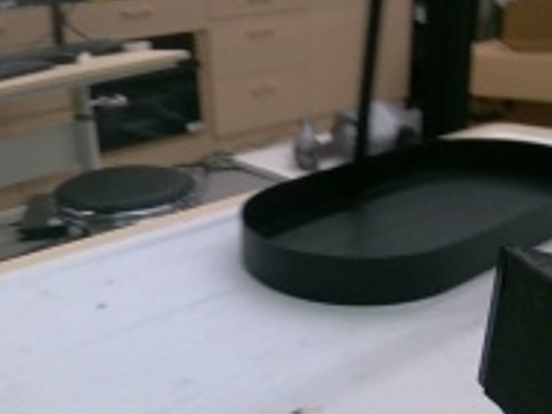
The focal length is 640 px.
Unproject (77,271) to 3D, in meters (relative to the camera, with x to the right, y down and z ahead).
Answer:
(-0.138, 0.045, 0.427)

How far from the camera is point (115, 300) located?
386 mm

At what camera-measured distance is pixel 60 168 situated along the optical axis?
203.4 centimetres

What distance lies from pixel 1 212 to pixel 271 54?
4.881 ft

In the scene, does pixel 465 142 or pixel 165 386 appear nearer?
pixel 165 386

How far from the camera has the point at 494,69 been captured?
2.181 meters

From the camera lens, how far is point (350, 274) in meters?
0.367

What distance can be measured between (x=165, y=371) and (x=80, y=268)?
0.151 meters

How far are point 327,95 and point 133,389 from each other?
3.247 metres

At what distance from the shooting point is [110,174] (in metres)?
1.433

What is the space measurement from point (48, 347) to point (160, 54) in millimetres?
1545

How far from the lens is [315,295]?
1.240ft

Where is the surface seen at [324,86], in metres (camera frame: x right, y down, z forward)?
(0.235, -0.620, 3.435)

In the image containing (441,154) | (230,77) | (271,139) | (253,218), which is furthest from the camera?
(271,139)

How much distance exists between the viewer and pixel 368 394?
29.5 cm

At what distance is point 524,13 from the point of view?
2.320 meters

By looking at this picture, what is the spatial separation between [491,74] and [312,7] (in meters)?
1.305

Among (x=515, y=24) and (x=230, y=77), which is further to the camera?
(x=230, y=77)

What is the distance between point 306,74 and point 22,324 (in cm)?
307.6

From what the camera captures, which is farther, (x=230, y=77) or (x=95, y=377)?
(x=230, y=77)

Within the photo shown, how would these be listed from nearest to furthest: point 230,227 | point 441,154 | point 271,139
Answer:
1. point 230,227
2. point 441,154
3. point 271,139

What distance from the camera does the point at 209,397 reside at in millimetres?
293

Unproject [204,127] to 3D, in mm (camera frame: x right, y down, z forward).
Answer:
(-347, -372, 3028)
